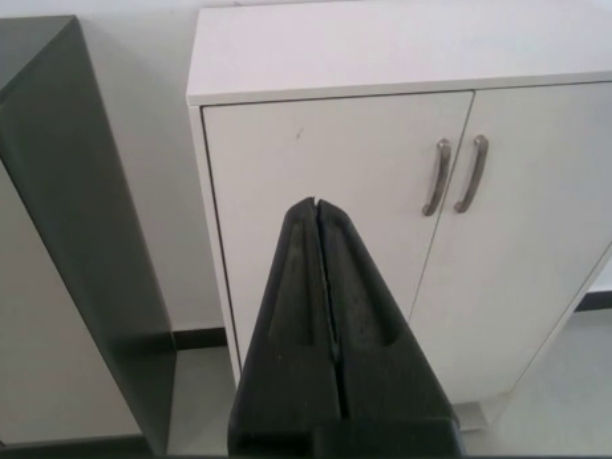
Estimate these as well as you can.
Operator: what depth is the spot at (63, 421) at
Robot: 28.6 inches
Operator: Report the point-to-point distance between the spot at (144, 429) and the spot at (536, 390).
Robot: 34.5 inches
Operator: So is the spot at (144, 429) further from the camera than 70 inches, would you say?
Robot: No
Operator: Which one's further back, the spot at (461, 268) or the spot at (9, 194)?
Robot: The spot at (461, 268)
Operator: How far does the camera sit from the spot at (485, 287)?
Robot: 26.0 inches
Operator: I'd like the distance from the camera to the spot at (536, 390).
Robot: 41.0 inches
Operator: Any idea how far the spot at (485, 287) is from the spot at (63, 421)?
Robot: 28.9 inches
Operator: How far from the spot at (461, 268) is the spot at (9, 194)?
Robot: 22.2 inches
